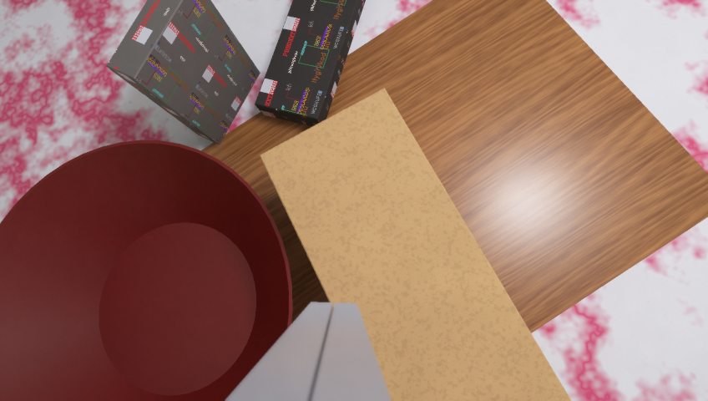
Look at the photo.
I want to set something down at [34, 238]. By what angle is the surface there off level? 56 deg
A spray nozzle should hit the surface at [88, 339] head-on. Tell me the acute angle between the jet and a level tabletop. 35 deg
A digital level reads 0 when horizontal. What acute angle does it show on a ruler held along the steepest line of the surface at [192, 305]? 0 deg
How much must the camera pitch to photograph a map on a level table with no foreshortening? 15 deg
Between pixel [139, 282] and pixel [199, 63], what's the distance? 8.0 in
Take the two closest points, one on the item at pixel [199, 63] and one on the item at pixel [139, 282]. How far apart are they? 1.0 in
